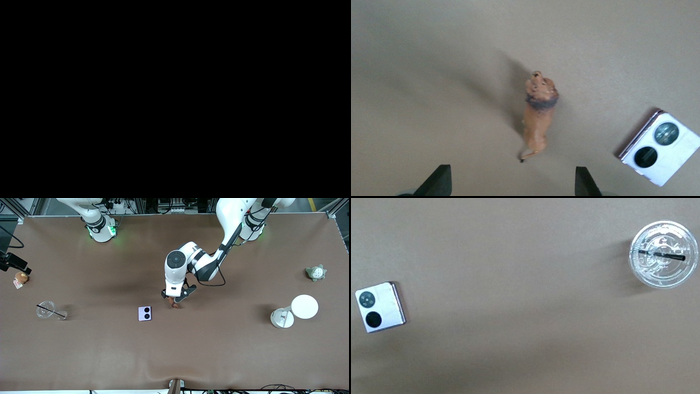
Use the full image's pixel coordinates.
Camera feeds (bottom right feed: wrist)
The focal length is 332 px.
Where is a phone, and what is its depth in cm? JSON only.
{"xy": [380, 306], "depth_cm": 63.6}
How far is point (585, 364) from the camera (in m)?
0.636
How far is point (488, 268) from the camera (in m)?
0.627
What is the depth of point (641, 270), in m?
0.547
